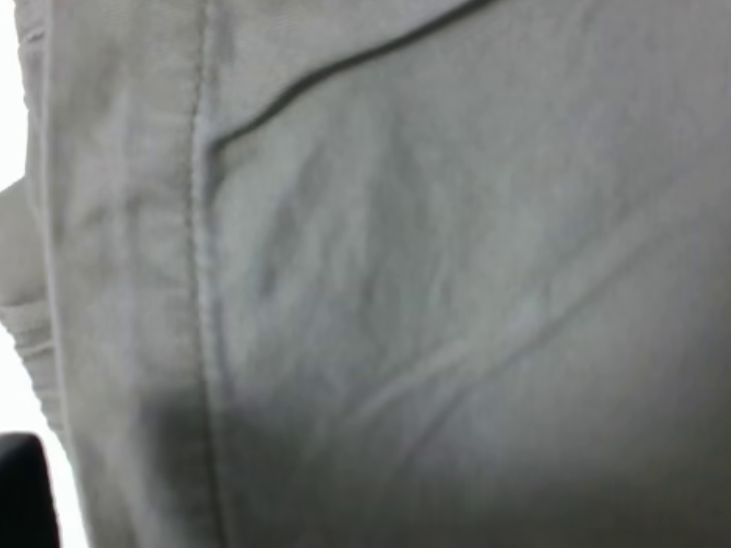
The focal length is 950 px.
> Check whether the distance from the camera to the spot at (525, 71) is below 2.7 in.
no
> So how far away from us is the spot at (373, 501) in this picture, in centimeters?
17.5 cm
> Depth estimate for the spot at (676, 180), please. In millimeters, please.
167 mm
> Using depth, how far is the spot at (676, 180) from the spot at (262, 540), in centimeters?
9.8 cm
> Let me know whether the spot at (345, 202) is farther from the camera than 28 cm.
no
